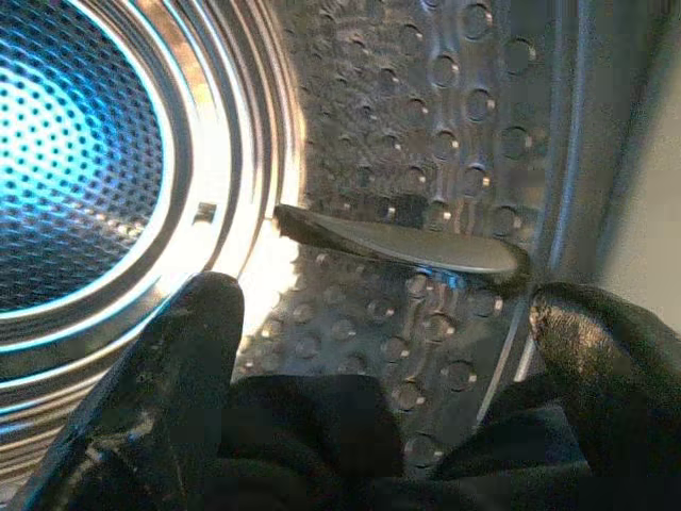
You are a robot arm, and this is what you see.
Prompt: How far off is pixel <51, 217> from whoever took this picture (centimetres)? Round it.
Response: Maybe 45 cm.

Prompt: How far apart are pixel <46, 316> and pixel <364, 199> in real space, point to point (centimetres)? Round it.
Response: Close to 35 cm.

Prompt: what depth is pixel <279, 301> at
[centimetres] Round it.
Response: Its depth is about 46 cm.

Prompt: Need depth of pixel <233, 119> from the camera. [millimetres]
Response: About 503 mm.

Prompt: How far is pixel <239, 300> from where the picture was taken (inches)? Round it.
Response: Close to 4 in.

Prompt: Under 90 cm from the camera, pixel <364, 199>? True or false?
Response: true

